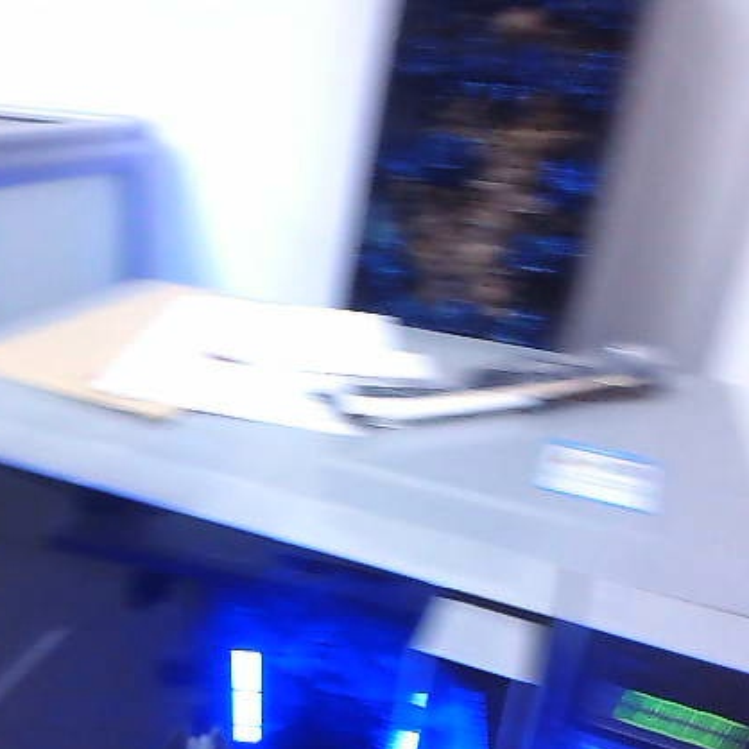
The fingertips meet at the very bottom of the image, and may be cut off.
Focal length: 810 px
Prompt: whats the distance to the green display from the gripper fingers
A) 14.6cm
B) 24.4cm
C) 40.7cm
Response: B) 24.4cm

